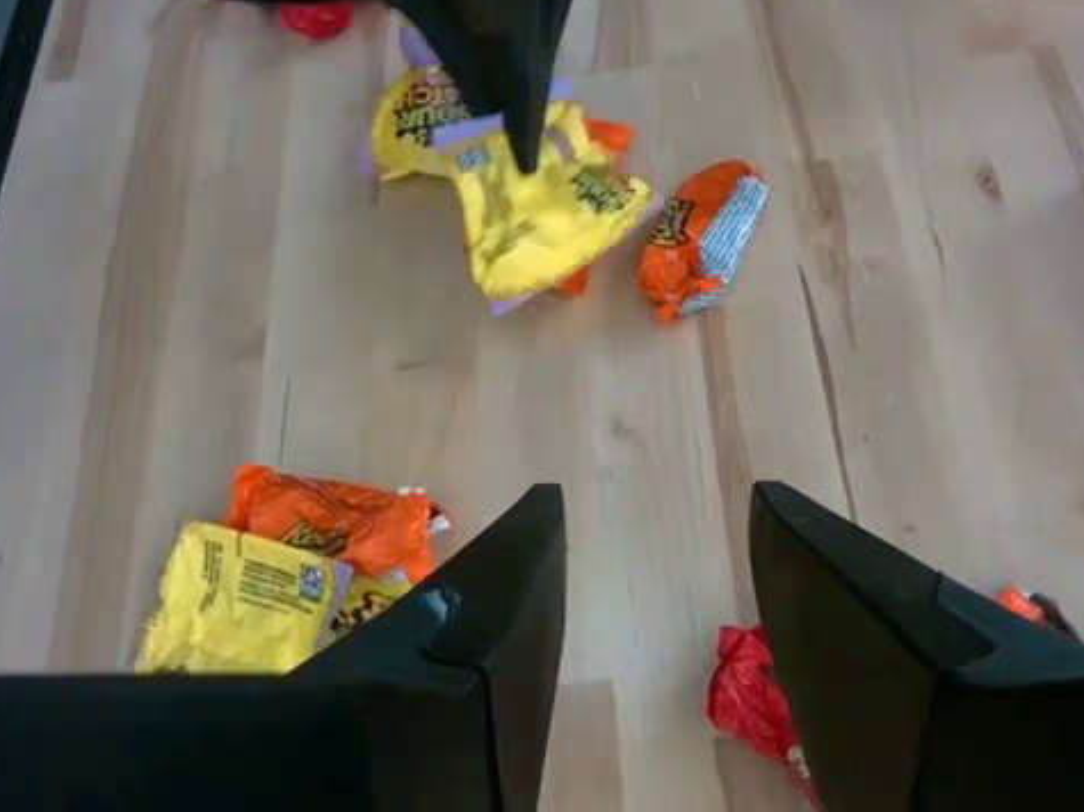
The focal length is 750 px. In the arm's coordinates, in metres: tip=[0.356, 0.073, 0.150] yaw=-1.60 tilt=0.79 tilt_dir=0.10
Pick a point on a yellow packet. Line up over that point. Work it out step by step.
Yellow packet: pixel (546, 217)
Spot straight below the gripper: (700, 639)
Error right in the picture ≈ -0.049 m
Error up in the picture ≈ 0.151 m
Picture right, in the arm's axes = (cos(yaw), sin(yaw)) = (cos(-1.60), sin(-1.60)) = (-0.029, -1.000)
Picture up, in the arm's axes = (-sin(yaw), cos(yaw)) = (1.000, -0.029)
Move = error right × picture right + error up × picture up = -0.049 × (-0.029, -1.000) + 0.151 × (1.000, -0.029) = (0.152, 0.045) m
Goal = tip + move = (0.356, 0.073) + (0.152, 0.045) = (0.508, 0.118) m
Distance to move = √(0.152² + 0.045²) = 0.159 m
Lined up before moving (within 0.02 m)? 0.159 ≥ 0.02, so no
